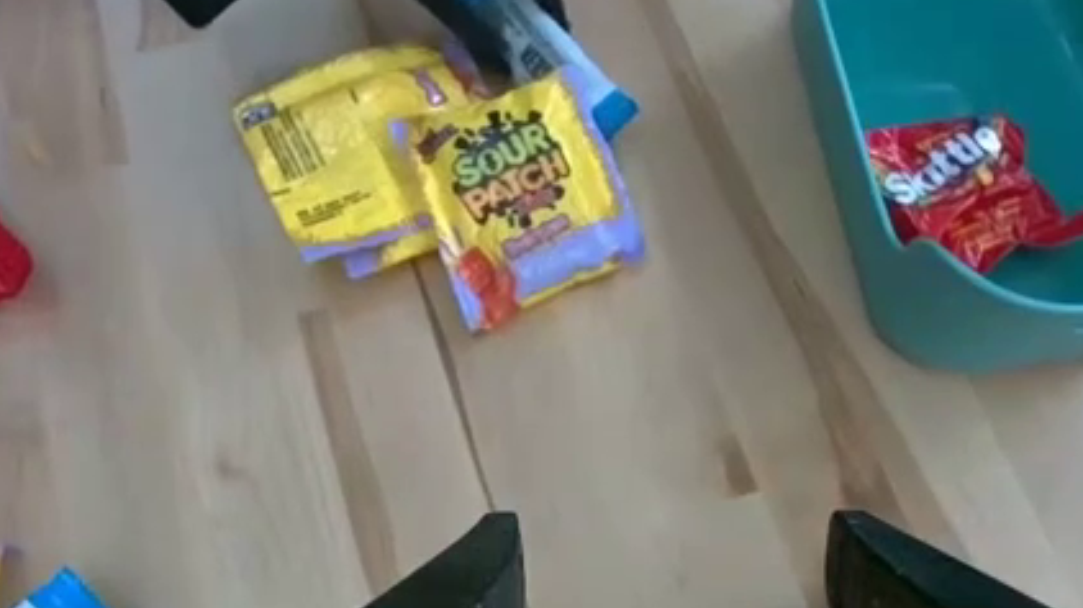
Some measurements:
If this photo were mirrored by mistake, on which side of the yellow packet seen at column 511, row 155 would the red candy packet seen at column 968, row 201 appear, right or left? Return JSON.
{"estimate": "left"}
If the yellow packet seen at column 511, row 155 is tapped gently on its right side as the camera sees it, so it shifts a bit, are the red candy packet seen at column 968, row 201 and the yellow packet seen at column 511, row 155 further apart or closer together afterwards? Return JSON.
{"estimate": "further apart"}
